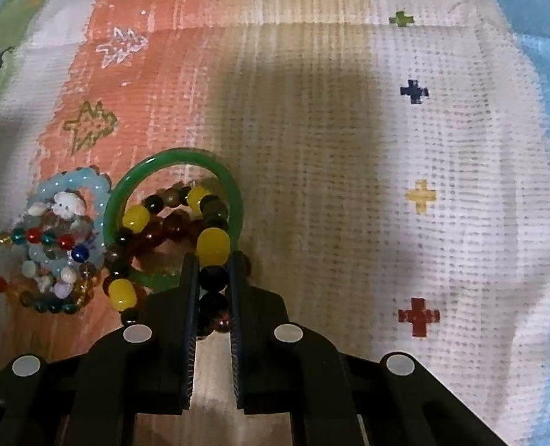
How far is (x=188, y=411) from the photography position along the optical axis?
0.155 m

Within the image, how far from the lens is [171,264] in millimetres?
172

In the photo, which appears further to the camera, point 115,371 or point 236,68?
point 236,68

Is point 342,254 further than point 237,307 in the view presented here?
Yes

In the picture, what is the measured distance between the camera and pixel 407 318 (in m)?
0.153

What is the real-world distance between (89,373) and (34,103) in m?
0.238

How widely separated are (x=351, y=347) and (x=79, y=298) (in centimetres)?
14.1

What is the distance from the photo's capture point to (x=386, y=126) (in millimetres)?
176

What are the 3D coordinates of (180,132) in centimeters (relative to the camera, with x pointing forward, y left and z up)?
(19.0, 5.2, 5.0)

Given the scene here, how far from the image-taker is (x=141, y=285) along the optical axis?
15.6 centimetres

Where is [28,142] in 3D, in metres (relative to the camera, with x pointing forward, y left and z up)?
(0.204, 0.171, 0.053)

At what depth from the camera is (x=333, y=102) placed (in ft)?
0.601

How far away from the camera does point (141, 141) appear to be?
0.629 feet

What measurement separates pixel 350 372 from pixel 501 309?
0.365 feet

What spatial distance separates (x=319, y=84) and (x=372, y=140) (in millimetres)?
44

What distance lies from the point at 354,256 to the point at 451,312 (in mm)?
55

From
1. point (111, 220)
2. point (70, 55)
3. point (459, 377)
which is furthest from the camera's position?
point (70, 55)

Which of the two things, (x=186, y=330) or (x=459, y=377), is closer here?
(x=186, y=330)

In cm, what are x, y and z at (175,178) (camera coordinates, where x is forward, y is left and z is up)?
(18.4, 5.3, 2.3)

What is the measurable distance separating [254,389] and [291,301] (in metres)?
0.091

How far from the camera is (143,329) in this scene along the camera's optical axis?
0.079m

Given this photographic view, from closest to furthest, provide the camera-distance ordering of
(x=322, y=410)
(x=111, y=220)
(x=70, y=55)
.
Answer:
(x=322, y=410) < (x=111, y=220) < (x=70, y=55)

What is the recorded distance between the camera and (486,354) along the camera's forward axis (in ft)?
0.458
